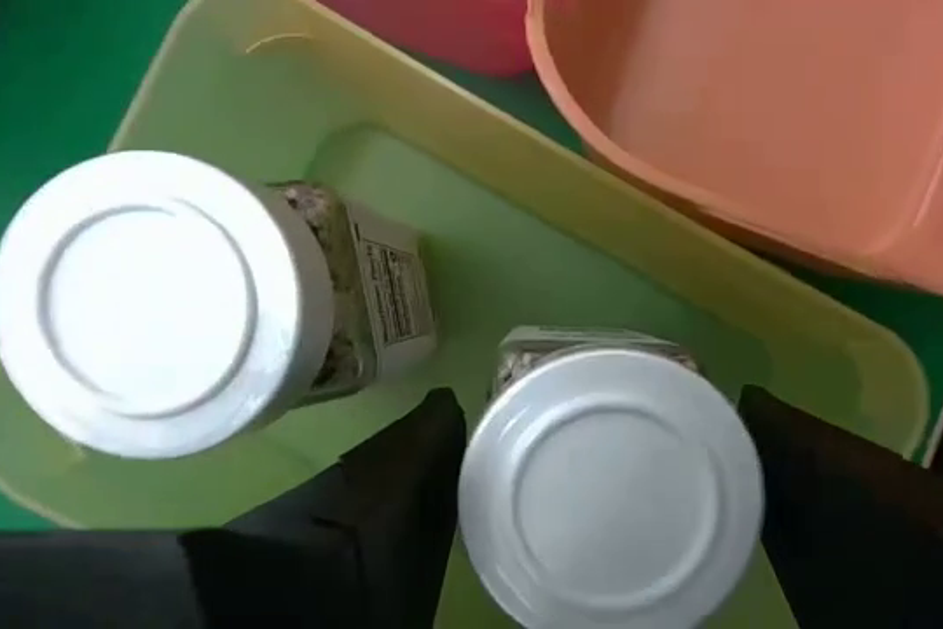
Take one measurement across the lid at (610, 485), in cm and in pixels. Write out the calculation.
Real size ≈ 4.2 cm
Edge pixels: (462, 471), (764, 501)
Apparent size = √((764 - 462)² + (501 - 471)²) = 303 px
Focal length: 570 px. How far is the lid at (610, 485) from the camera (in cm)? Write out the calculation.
Distance from the camera = focal length × real size / apparent size = 570 × 4.2 / 303 = 7.9 cm
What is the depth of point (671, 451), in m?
0.078
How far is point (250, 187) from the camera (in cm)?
8.5
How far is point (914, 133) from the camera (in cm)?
18.6
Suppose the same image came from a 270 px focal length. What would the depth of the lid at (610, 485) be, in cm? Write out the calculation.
Distance from the camera = focal length × real size / apparent size = 270 × 4.2 / 303 = 3.7 cm
